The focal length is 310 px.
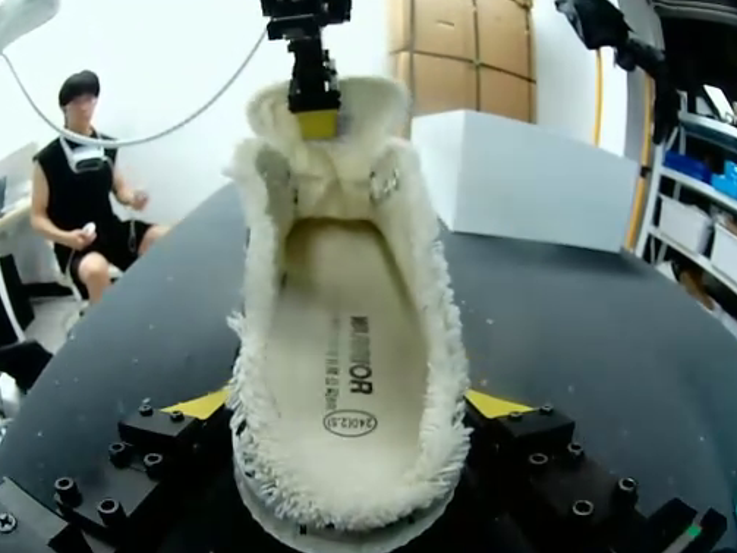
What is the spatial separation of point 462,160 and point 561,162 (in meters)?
0.137

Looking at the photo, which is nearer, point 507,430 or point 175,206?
point 507,430

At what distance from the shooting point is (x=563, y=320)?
0.195 metres

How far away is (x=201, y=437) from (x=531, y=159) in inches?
15.32

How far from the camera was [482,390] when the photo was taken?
0.137 metres

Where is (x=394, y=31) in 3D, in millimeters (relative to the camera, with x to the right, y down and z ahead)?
(148, -1175, 1147)

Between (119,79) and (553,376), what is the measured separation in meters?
2.064

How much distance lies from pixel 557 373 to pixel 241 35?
172.0cm

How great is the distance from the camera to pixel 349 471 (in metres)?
0.078

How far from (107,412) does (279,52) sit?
1.615 m

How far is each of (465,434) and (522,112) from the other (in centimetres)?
175.5

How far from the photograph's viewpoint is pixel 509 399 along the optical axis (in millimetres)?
132

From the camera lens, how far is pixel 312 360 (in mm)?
122

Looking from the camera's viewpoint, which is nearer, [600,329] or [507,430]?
[507,430]

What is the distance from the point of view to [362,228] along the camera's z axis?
20.5cm

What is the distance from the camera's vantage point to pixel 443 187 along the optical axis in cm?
39.1

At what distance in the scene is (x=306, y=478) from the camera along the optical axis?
2.70 inches

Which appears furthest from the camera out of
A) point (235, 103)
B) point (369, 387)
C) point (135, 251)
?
point (235, 103)

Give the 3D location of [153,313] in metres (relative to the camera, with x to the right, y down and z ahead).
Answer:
(-0.146, 0.024, 0.173)

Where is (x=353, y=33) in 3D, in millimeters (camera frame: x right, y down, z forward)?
(-49, -1198, 1181)

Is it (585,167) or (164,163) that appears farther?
(164,163)

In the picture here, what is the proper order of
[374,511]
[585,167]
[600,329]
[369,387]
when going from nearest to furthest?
[374,511]
[369,387]
[600,329]
[585,167]

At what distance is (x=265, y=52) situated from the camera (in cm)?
116.6
